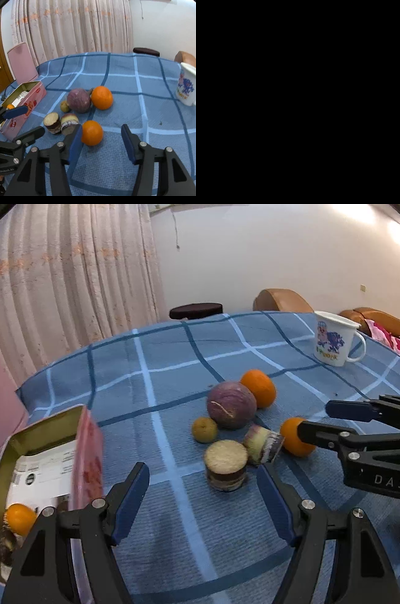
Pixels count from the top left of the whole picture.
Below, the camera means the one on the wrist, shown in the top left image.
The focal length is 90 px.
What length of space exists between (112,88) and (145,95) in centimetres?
8.9

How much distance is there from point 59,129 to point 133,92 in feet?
0.61

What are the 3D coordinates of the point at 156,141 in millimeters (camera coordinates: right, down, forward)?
(95, 70, 117)

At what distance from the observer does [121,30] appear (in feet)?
5.25

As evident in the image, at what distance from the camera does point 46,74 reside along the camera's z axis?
1.376ft

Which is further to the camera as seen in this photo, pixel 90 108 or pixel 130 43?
pixel 130 43

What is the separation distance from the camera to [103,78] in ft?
0.98

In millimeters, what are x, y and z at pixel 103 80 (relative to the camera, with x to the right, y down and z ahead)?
(15, -53, 284)

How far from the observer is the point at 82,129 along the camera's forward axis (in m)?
0.11

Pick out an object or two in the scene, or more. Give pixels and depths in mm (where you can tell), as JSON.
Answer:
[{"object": "white printed mug", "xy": [192, 89]}, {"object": "dark stool", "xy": [146, 52], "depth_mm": 1503}, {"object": "round orange tangerine", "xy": [92, 133], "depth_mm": 122}, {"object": "pink rectangular tin", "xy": [33, 97], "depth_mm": 216}, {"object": "pink chair", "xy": [22, 63]}, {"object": "blue checked tablecloth", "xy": [164, 120], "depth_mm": 145}]

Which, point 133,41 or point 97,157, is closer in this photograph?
point 97,157

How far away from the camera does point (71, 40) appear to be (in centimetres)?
105.1

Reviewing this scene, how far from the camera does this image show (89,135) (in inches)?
4.76

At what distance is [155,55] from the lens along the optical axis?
1.46 meters

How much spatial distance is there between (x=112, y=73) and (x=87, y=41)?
47.63 inches

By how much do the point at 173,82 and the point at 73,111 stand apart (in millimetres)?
329

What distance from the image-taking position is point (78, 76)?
0.32m

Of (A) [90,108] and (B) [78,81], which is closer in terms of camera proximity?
(A) [90,108]
